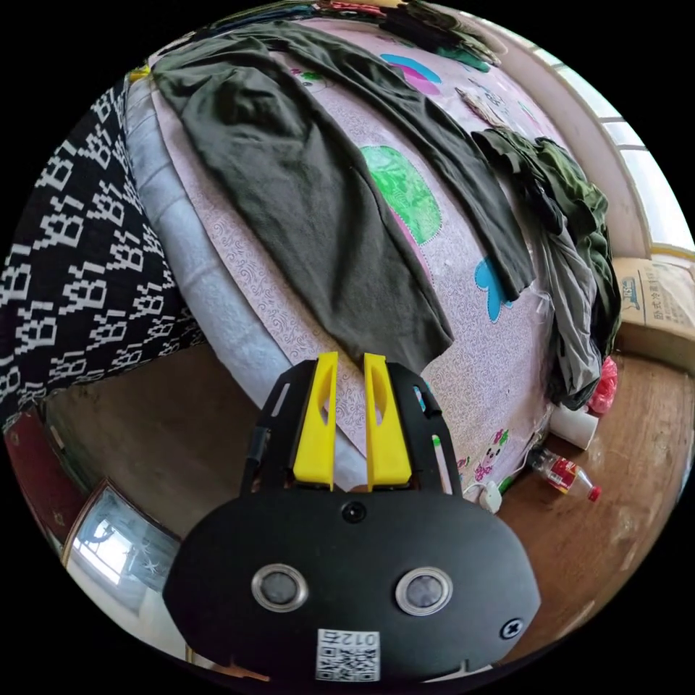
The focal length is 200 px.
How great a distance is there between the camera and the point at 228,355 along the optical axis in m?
0.188

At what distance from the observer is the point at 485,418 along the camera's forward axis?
303mm

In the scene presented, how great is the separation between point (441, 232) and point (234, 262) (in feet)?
0.819

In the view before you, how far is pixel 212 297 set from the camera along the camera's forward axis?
0.551 feet

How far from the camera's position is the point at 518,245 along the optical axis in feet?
0.848

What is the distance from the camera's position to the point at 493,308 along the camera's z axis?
0.269 metres

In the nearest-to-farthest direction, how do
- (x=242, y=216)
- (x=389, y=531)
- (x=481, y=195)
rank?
1. (x=389, y=531)
2. (x=242, y=216)
3. (x=481, y=195)

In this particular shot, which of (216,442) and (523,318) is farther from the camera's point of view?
(216,442)

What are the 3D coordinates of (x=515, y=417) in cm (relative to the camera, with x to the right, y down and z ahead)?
(36.8, 14.2, 35.1)

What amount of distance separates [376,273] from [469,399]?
23.3 centimetres

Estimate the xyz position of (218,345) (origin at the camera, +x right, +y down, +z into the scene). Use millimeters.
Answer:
(-135, -8, 184)

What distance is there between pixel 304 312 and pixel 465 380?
0.794 ft

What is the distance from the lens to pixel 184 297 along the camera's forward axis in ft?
0.550

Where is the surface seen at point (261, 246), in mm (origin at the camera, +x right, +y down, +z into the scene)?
(-85, -102, 169)

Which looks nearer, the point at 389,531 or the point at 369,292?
the point at 389,531

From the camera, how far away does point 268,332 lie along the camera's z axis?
18.8cm

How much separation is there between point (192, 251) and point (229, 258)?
1.70 inches

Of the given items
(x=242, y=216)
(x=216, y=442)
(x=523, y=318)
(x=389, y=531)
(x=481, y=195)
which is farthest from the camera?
(x=216, y=442)

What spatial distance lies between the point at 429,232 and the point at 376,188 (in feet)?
0.286

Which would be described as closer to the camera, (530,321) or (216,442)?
(530,321)

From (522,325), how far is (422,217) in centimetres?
27.5

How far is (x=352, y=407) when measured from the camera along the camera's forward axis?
0.223 meters

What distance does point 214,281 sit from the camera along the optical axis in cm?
16.4
